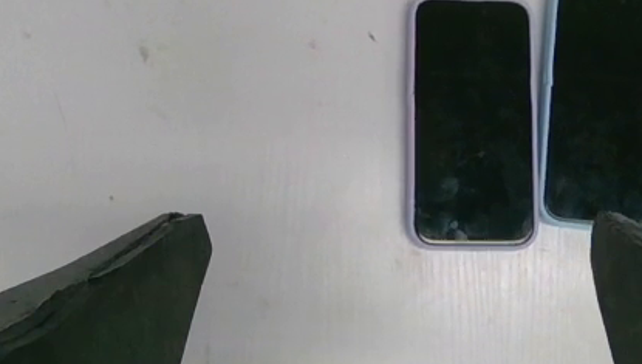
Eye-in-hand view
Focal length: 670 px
Q: How far away from the viewer does the spot at <488, 141> sit?
A: Approx. 0.383 meters
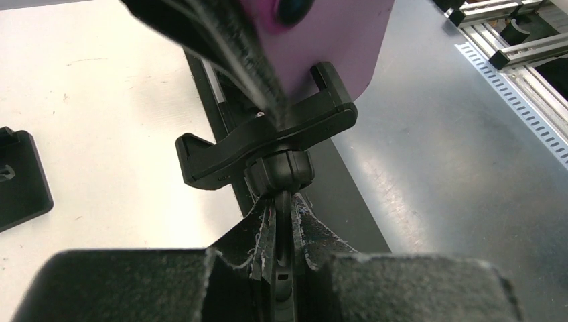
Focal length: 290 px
Q: How far away from the viewer does the spot at <316, 175> sit?
A: Approx. 0.374 meters
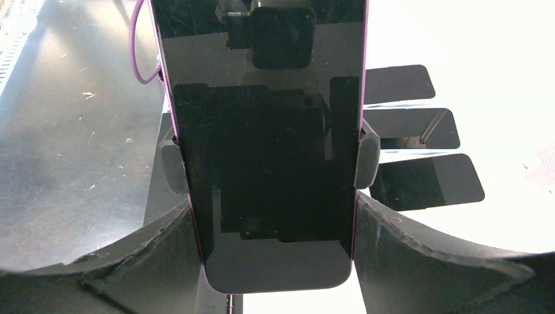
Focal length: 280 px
Q: How far away from the viewer does the spot at <341, 91> sit?
A: Approx. 0.109 meters
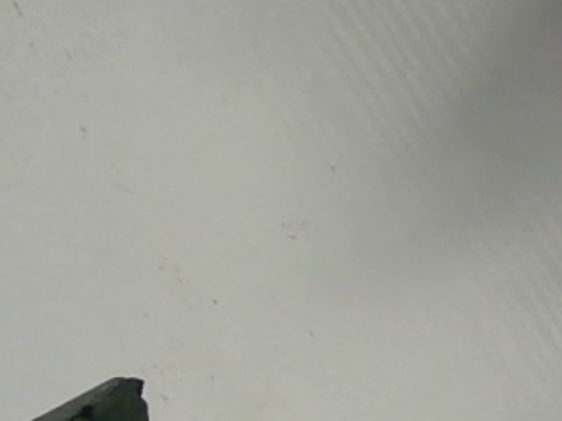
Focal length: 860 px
Q: How far away from the viewer does the spot at <229, 288> sit?
A: Approx. 0.314 meters
